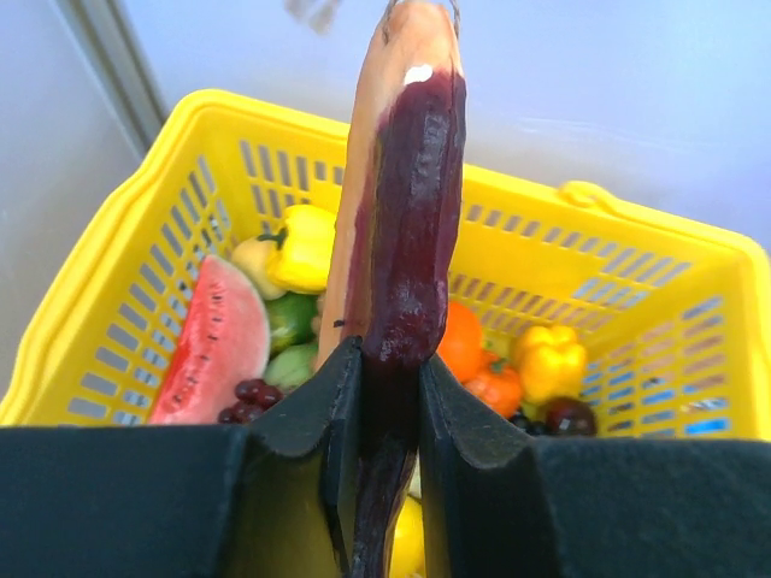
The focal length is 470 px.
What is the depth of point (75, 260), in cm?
27.5
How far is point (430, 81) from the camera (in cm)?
10.6
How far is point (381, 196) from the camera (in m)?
0.11
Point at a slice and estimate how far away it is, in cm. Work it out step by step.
Location: (223, 348)
Edges: (180, 338), (264, 367)
Apparent size = √((264 - 180)² + (367 - 338)²) = 89 px
Physical size ≈ 7.3 cm
Depth = focal length · physical size / apparent size = 470 · 7.3 / 89 = 38.6 cm
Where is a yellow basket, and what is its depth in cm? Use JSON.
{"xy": [665, 294], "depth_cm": 40.0}
